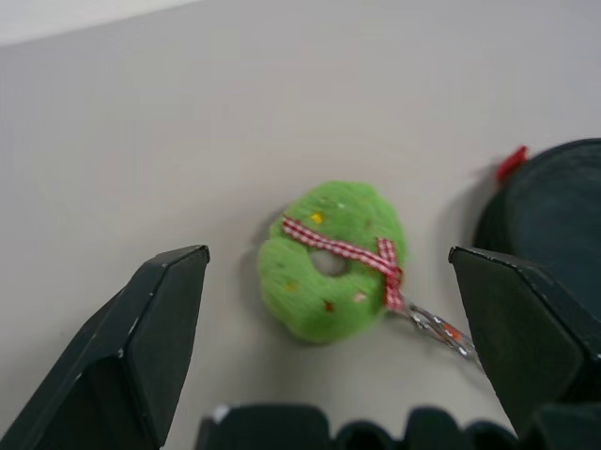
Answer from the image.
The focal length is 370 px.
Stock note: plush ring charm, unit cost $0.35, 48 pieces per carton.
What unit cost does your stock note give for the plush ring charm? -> The note gives a unit cost of $0.35.
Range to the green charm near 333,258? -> 166 mm
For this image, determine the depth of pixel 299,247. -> 162 mm
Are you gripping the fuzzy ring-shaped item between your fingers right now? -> No, it's lying on the surface.
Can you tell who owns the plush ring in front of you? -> No, I can't tell from the photo.
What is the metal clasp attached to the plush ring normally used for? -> Clipping it onto a bag or keys.
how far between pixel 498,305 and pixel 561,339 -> 18 mm
